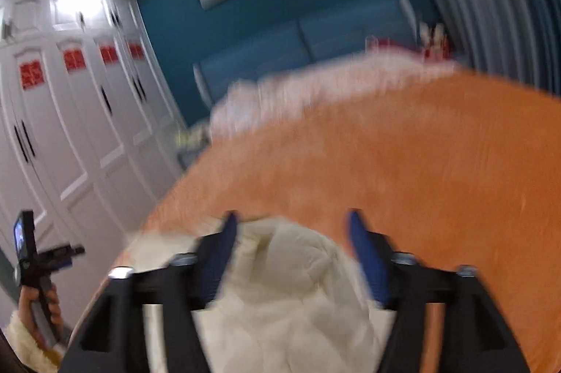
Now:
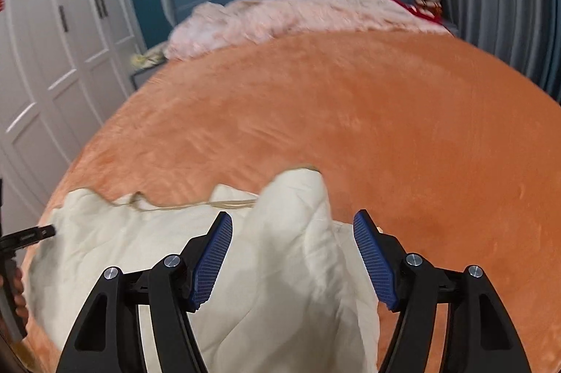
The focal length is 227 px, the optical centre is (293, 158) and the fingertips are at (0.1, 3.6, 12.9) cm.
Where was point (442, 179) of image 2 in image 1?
[452, 214]
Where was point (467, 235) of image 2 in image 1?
[472, 253]
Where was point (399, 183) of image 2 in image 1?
[417, 225]
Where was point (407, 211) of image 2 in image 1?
[423, 245]
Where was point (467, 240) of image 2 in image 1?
[472, 257]
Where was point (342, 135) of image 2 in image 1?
[371, 194]
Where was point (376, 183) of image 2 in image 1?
[399, 227]
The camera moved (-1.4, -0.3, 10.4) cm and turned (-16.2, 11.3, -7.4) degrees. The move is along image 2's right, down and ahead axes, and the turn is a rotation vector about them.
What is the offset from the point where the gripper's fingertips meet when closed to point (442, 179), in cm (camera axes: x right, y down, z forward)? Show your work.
Match in image 1: (452, 214)
Lens distortion: too large to triangulate
Estimated depth ≈ 26.7 cm
Right of the camera ≈ 20.8 cm
Down from the camera ≈ 2.9 cm
Offset = (right, down, depth) - fingertips = (20.8, 2.9, 26.7) - (0.1, 3.6, 12.9) = (20.7, -0.7, 13.8) cm
Between the fingers? no
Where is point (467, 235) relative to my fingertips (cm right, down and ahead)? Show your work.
Match in image 1: (472, 253)
Lens distortion: too large to triangulate
Estimated depth ≈ 19.8 cm
Right of the camera ≈ 20.5 cm
Down from the camera ≈ 9.0 cm
Offset = (right, down, depth) - fingertips = (20.5, 9.0, 19.8) - (0.1, 3.6, 12.9) = (20.4, 5.4, 6.9) cm
Between the fingers? no
